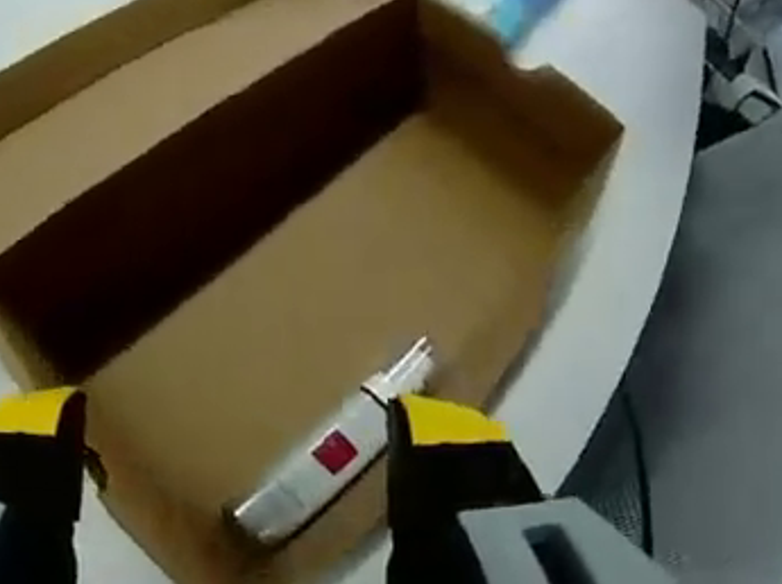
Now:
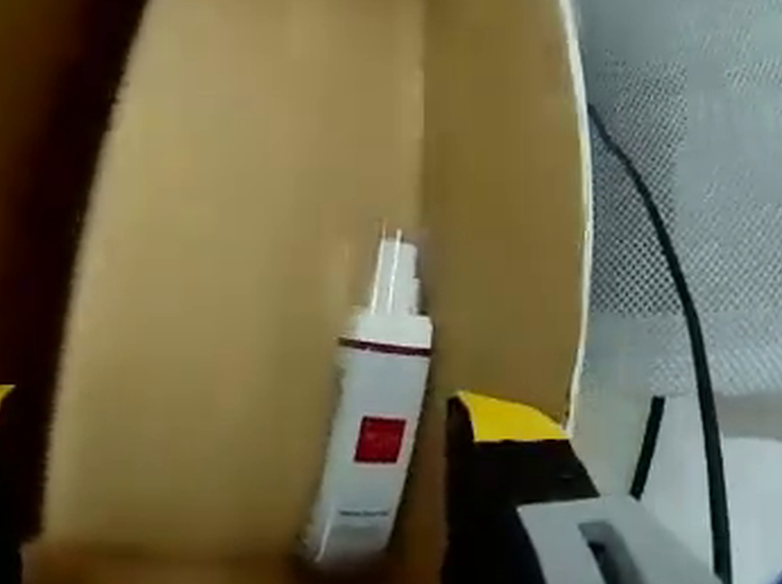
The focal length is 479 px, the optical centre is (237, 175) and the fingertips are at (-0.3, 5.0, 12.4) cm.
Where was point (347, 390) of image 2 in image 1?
[338, 416]
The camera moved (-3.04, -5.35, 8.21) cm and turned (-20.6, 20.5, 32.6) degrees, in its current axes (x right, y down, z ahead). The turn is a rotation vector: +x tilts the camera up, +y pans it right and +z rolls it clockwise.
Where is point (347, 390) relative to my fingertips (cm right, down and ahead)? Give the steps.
Match in image 1: (338, 416)
Lens distortion: large, but it has little effect on this depth
Corrected for the turn = (338, 416) rotated by (20.6, -20.5, -32.6) degrees = (225, 194)
Disparity in y = 194 - 390 = -196 px
Pixels from centre = 194 - 175 = 19 px
Depth = (focal length * move down - pixels from centre * move ahead) / disparity = (479 * (-5.35) - 19 * 8.21) / (-196) = (-2562.65 - 155.99) / (-196) = -2718.64 / (-196) = 13.9 cm
Right of the camera ≈ 3.5 cm
Down from the camera ≈ 6.9 cm
From the fingertips = (right, down, depth) - fingertips = (3.5, 6.9, 13.9) - (-0.3, 5.0, 12.4) = (3.8, 1.9, 1.5) cm
Would closing now pinch that exact spot? no
